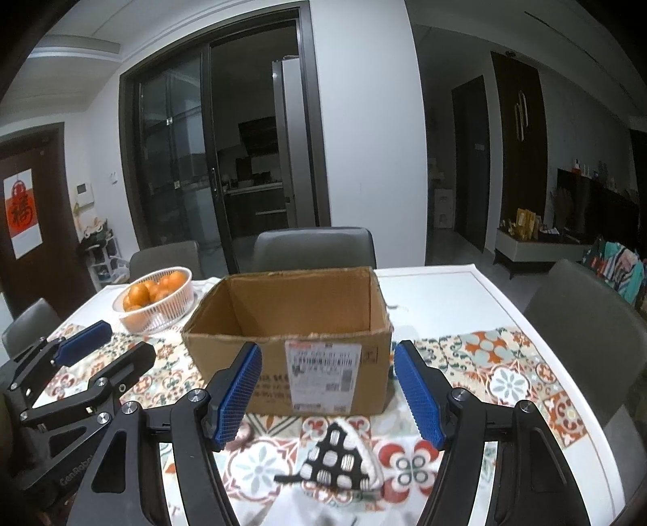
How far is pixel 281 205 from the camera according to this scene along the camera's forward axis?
3271mm

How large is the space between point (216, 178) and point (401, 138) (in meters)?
1.176

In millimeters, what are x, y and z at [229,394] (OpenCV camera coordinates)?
(-36, 42, 80)

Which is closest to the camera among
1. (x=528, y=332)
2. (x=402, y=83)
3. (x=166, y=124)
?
(x=528, y=332)

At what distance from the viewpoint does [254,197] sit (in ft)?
10.686

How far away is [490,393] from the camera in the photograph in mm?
282

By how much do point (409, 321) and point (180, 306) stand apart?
1.732ft

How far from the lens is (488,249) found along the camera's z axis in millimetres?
2356

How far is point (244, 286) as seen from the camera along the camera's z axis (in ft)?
1.215

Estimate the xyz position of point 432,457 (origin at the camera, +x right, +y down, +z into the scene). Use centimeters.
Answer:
(12.6, 21.3, 22.1)

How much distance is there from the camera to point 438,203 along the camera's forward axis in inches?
123.09

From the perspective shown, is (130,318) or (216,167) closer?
(130,318)

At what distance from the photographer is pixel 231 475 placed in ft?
0.709

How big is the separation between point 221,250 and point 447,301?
5.317 ft

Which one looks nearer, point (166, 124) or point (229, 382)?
point (229, 382)

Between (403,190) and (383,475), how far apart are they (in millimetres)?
1387

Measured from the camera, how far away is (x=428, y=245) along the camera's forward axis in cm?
278.3

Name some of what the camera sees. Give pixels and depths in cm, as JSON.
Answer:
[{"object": "white table", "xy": [445, 291], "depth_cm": 54.6}, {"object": "black-and-white triangular soft pouch", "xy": [340, 457], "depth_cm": 20.7}, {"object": "patterned cloth", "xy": [506, 376], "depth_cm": 30.0}]
